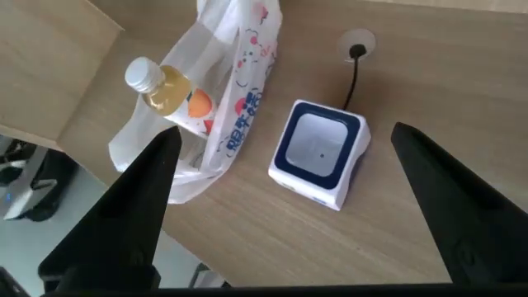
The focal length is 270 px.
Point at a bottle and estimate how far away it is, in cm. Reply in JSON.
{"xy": [180, 103], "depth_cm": 35.1}
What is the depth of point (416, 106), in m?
0.331
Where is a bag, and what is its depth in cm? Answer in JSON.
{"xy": [223, 54], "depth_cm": 47.6}
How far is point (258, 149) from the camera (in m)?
0.422
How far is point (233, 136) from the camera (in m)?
0.416
